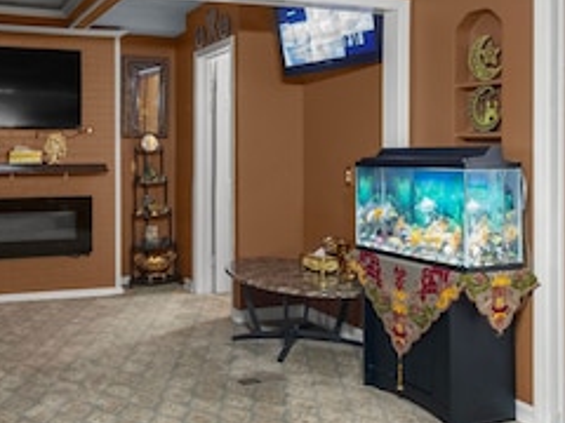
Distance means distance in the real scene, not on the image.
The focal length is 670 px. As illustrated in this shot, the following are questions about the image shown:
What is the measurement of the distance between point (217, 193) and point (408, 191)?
2.78 metres

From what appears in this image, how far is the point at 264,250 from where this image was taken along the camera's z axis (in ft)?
17.2

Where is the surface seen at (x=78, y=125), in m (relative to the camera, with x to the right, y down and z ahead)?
(-1.86, -0.78, 5.86)

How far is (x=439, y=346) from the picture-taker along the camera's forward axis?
3.41m

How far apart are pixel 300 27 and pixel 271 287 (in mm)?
1935

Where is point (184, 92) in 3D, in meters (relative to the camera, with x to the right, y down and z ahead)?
(-0.96, -1.15, 6.32)

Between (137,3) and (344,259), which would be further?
(137,3)

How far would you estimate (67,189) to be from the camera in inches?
232

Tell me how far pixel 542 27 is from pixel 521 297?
4.05 ft

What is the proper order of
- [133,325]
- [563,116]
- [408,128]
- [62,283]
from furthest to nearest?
[62,283]
[133,325]
[408,128]
[563,116]

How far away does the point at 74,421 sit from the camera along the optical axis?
3163 millimetres

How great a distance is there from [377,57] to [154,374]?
2329 millimetres

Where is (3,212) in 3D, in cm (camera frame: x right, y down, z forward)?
(-246, 1, 563)

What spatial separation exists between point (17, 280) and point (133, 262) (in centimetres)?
113

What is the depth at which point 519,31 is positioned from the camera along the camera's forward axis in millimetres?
3333

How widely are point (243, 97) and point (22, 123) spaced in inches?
80.6

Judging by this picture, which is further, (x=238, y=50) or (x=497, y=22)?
(x=238, y=50)

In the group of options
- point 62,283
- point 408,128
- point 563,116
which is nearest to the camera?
point 563,116

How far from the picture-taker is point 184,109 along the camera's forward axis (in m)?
6.35

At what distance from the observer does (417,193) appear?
11.6 feet

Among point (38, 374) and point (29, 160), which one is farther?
point (29, 160)

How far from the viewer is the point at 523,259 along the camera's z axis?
11.2 ft

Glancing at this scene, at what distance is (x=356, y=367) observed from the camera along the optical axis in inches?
164
